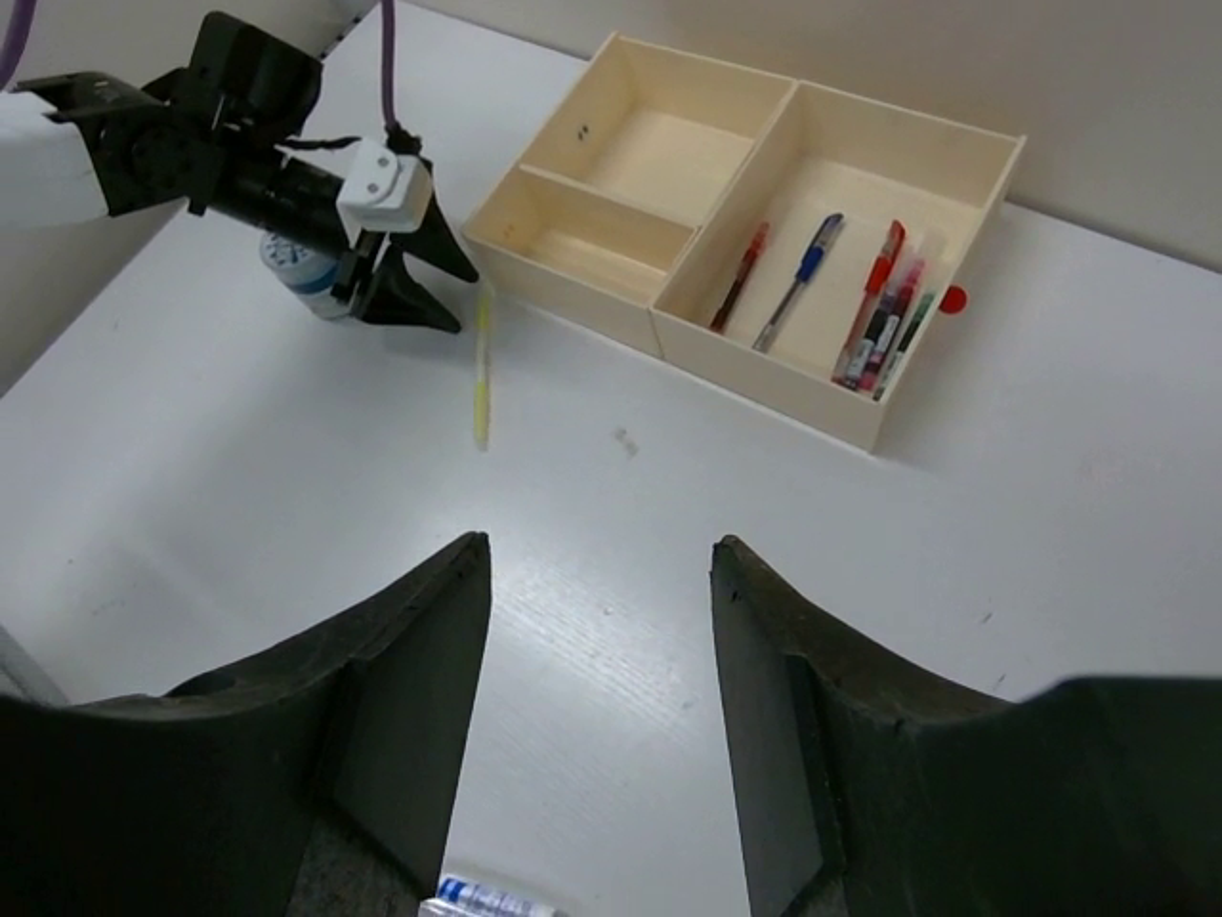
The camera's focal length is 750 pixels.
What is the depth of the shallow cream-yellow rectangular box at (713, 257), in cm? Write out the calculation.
Physical span ~ 23.3 cm
Edges: (668, 361), (791, 81)
Span in pixels = sqrt((791 - 668)**2 + (361 - 81)**2) = 306 px
Depth = focal length * physical span / span in pixels = 750 * 23.3 / 306 = 57.1 cm
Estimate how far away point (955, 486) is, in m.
0.488
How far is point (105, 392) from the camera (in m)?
0.668
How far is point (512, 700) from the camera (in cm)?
48.8
